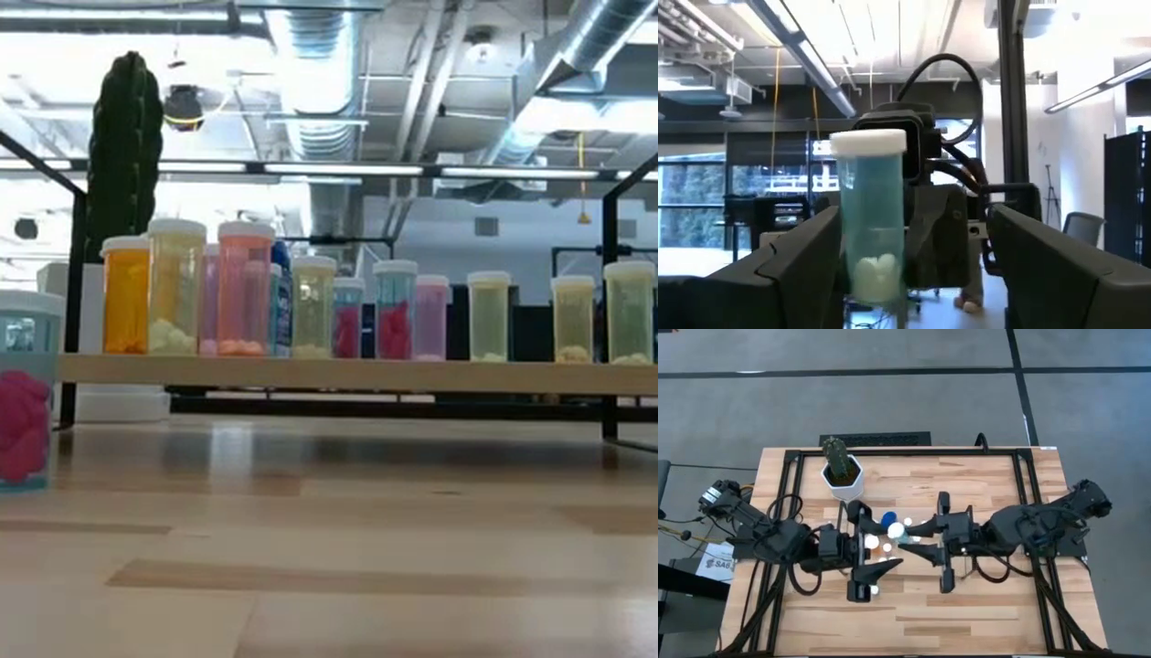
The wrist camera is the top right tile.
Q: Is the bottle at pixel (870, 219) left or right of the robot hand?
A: left
